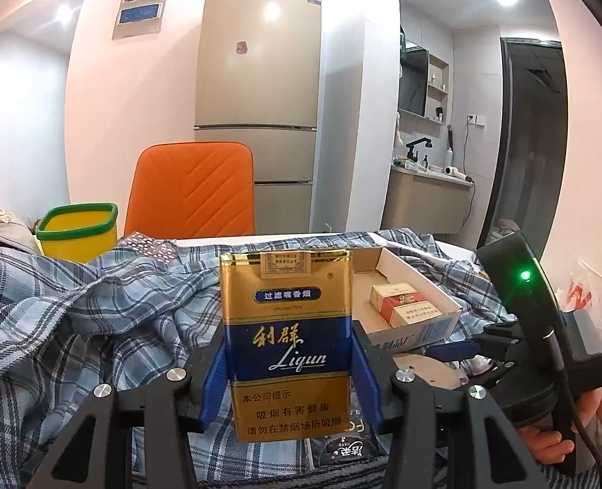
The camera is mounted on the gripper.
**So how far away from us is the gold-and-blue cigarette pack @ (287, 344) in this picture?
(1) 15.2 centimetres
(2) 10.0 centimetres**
2

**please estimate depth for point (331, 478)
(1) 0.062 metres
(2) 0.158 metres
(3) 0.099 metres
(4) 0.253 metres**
3

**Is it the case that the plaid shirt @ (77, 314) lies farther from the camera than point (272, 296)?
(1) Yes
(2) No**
1

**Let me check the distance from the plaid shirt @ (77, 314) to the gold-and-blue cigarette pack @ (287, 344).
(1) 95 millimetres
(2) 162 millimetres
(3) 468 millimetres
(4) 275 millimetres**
2

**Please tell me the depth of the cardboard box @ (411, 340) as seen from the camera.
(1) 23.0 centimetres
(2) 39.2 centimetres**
1

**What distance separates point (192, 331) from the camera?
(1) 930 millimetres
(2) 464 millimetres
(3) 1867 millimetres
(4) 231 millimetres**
4

